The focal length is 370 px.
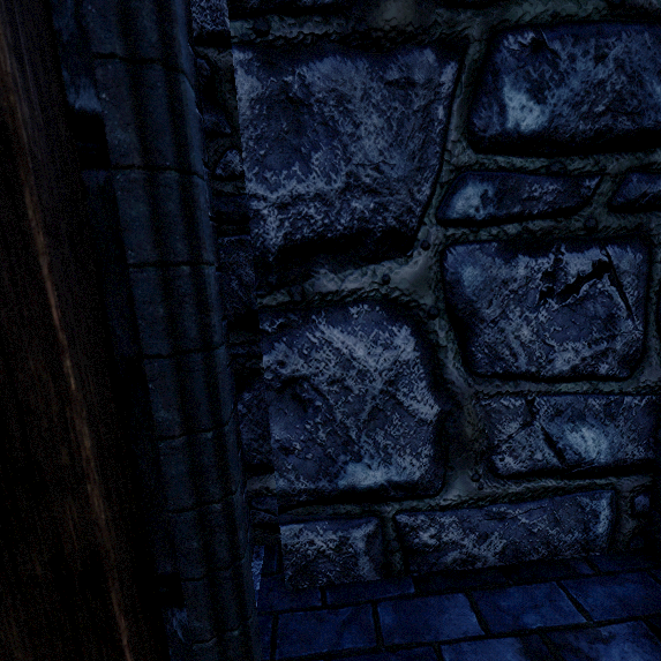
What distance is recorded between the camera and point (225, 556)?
88 cm

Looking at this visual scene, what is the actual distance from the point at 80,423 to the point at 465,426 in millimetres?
1247

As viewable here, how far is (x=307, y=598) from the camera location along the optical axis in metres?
1.43

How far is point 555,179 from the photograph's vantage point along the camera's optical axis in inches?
50.4

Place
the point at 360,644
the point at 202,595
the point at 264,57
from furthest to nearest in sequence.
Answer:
1. the point at 360,644
2. the point at 264,57
3. the point at 202,595

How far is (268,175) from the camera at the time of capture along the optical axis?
1.21m

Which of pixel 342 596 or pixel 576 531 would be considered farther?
pixel 576 531

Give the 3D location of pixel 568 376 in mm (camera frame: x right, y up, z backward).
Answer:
(911, -179, -1408)

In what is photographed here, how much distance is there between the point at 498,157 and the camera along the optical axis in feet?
4.11

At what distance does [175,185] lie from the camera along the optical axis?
0.73 m

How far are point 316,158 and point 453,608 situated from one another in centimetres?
169

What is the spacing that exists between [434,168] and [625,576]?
1.75 meters

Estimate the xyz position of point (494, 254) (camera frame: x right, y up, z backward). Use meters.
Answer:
(0.58, 0.27, -1.31)

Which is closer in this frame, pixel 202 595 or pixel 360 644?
pixel 202 595

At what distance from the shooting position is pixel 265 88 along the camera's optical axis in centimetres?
117

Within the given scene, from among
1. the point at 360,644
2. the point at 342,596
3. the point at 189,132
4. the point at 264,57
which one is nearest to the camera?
the point at 189,132

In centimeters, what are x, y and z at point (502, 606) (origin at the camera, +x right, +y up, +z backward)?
(65, -104, -135)

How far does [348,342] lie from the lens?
132cm

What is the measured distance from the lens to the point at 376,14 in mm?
1157

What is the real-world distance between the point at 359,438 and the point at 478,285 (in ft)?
2.33

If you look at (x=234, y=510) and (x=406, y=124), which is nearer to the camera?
(x=234, y=510)

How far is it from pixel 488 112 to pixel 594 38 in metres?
0.40

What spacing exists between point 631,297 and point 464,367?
26.4 inches
